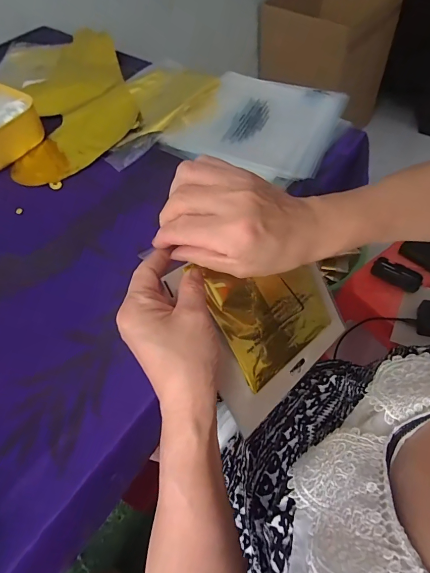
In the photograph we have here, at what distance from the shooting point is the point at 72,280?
1.797 ft

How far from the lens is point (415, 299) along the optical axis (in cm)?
77.9

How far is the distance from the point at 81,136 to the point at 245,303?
0.45 metres

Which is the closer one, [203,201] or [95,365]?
[203,201]

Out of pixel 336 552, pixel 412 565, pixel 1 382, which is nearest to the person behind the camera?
pixel 412 565

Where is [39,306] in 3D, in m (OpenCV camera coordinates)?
(-0.252, 0.032, 0.525)

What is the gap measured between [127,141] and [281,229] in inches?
16.17

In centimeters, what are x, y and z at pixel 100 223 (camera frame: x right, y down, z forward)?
(-17.1, -9.2, 55.0)

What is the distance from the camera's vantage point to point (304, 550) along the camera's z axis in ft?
0.69

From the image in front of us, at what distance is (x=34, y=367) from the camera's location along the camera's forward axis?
48.6 cm

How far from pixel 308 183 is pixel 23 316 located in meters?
0.45

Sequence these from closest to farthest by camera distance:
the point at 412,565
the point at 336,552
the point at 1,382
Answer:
the point at 412,565 → the point at 336,552 → the point at 1,382

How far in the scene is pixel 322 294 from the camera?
1.322ft

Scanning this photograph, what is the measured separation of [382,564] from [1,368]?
0.47 meters

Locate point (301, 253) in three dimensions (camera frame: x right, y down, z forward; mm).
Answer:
(70, -25, 276)

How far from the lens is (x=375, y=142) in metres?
2.01

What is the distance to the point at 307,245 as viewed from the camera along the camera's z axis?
0.900ft

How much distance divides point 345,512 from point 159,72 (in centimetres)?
69.6

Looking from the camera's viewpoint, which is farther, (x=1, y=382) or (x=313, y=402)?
(x=1, y=382)

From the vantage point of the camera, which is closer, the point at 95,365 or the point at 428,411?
the point at 428,411

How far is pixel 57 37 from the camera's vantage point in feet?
2.82

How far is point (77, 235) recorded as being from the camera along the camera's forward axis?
21.45 inches

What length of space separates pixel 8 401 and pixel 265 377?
32.8cm
